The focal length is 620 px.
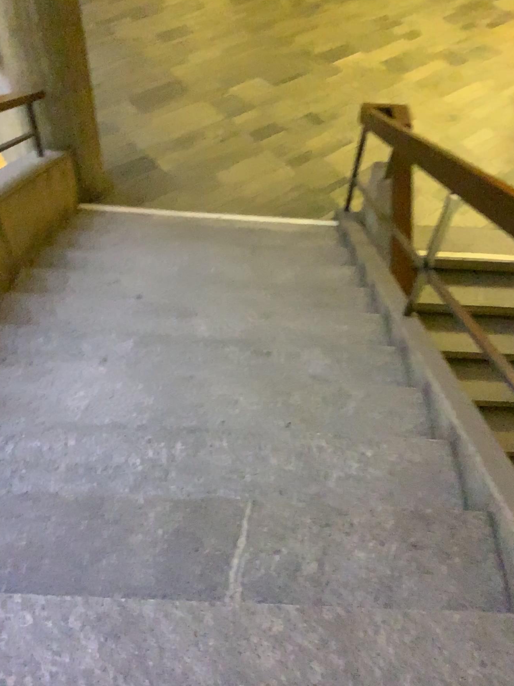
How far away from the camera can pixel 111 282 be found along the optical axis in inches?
129

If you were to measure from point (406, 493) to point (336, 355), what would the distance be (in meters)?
0.91

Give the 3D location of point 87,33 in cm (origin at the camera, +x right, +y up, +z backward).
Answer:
(-105, 192, -382)

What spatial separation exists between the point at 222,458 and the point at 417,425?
0.76 m

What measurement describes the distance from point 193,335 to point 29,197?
136 centimetres

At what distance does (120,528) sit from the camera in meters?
1.70

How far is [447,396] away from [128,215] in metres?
2.91

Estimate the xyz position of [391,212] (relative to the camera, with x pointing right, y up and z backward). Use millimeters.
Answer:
(853, 825, -3903)

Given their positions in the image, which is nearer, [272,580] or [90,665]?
[90,665]

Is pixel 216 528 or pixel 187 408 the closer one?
pixel 216 528

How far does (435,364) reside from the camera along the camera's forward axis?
2472 millimetres

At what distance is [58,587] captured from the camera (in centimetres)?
158

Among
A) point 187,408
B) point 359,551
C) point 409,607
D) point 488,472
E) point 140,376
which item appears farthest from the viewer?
point 140,376

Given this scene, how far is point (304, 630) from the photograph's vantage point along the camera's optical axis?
1.42 meters

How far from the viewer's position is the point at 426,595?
1.61 metres

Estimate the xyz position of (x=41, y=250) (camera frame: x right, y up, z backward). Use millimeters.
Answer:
(-1263, 541, -3613)

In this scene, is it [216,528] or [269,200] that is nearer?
[216,528]

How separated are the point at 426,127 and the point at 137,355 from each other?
3.13 metres

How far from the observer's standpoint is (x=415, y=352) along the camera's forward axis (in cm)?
275

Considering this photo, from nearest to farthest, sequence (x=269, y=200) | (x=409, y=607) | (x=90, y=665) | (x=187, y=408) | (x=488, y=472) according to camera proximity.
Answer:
(x=90, y=665) < (x=409, y=607) < (x=488, y=472) < (x=187, y=408) < (x=269, y=200)

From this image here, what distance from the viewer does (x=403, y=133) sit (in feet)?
9.69

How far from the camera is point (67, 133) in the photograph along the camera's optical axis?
163 inches

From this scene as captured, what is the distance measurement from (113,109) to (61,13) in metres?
0.94
